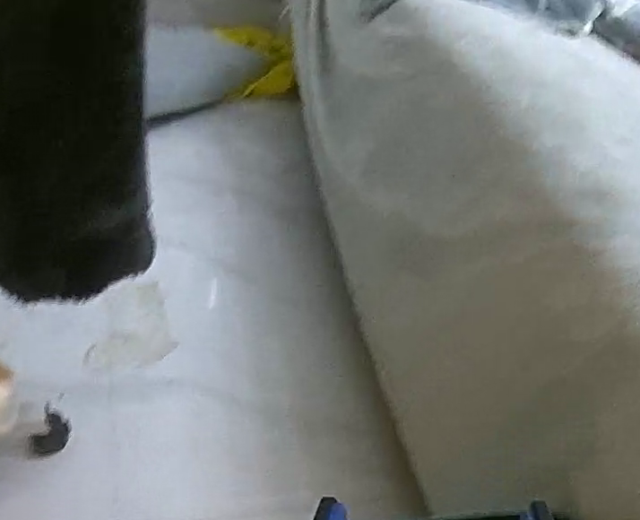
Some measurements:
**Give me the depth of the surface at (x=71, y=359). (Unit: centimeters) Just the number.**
66.1

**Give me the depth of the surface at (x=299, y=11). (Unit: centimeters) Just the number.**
114.1

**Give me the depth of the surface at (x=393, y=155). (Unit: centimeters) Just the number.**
66.2

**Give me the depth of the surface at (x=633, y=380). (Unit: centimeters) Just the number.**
30.1

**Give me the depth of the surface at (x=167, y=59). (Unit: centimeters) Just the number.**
113.2

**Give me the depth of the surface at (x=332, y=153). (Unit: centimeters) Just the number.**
82.8

